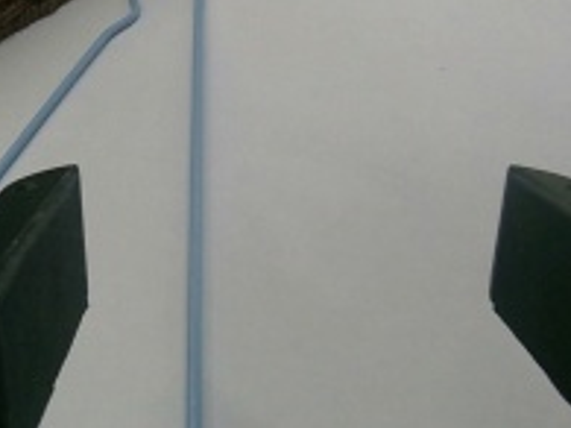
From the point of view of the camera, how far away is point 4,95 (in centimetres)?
30.5

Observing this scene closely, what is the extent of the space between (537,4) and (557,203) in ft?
0.807

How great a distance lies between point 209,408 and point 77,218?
0.379 ft

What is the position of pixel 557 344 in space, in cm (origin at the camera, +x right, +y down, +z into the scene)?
(3.7, 1.8, 9.2)

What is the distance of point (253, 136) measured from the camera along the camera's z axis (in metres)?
0.269

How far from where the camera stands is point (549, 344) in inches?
3.70

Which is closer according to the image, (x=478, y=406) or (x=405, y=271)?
(x=478, y=406)

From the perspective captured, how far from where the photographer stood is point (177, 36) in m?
0.318

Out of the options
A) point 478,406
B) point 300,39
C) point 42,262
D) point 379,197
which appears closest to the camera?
point 42,262

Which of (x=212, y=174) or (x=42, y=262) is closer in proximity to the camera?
(x=42, y=262)

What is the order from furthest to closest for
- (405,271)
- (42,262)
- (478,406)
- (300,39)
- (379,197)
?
(300,39), (379,197), (405,271), (478,406), (42,262)

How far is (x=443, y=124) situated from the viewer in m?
0.262

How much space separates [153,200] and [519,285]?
0.584ft

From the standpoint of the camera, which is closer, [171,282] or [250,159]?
[171,282]

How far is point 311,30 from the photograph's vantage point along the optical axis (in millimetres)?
309

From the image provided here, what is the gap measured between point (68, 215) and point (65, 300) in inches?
0.50

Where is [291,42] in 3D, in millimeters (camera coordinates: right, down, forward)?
(2, -83, 305)

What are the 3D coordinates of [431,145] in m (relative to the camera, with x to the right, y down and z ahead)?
(0.057, -0.027, 0.256)

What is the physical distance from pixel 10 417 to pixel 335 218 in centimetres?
17.5

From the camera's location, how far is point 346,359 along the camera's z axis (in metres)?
0.205

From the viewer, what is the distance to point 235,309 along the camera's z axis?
0.219 meters

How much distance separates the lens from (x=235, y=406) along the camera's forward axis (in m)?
0.199

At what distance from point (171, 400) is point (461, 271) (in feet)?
0.342
